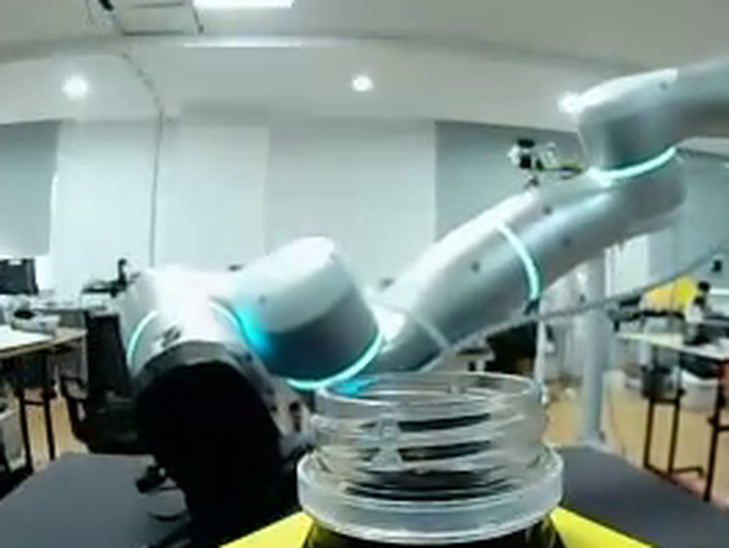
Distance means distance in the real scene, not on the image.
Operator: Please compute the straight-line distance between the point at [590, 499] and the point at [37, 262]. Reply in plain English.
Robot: Measured point to point, the point at [590, 499] and the point at [37, 262] are 16.8 ft apart.
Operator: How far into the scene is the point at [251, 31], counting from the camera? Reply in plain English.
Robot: The point at [251, 31] sits 11.1 ft from the camera.
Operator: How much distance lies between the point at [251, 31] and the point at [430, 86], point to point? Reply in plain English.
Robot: As the crow flies, the point at [251, 31] to the point at [430, 86] is 4.4 ft.
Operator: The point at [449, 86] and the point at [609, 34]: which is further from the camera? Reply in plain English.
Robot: In this photo, of the point at [449, 86] and the point at [609, 34], the more distant one is the point at [449, 86].
